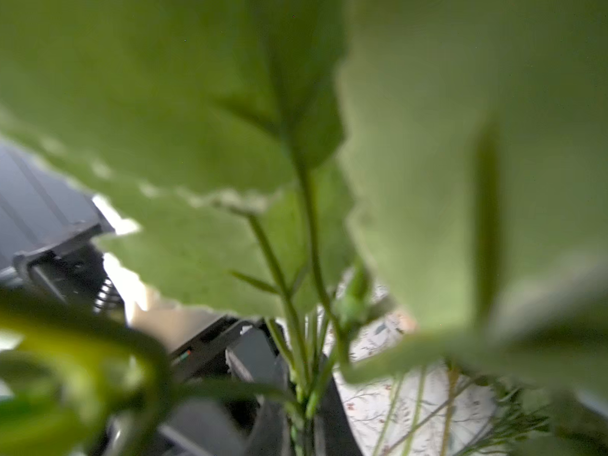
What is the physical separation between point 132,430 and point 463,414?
19.67 inches

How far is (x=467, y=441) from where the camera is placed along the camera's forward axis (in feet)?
1.229

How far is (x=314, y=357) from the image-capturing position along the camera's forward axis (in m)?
0.087

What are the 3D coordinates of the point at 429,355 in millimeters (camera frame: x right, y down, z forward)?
(30, 29, 62)

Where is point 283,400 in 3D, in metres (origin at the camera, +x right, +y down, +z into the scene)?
(-0.006, 0.045, 0.072)

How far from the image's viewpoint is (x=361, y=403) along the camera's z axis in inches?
18.26

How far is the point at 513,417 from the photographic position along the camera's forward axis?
0.347 metres

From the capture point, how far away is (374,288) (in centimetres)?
8.2

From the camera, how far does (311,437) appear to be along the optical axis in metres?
0.064

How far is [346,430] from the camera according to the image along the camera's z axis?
63 millimetres

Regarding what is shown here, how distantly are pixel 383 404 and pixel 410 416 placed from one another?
46mm

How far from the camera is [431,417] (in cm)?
38.4

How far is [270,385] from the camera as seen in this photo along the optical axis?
0.254 ft

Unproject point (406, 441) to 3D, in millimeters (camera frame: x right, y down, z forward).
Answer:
(159, 308, 398)
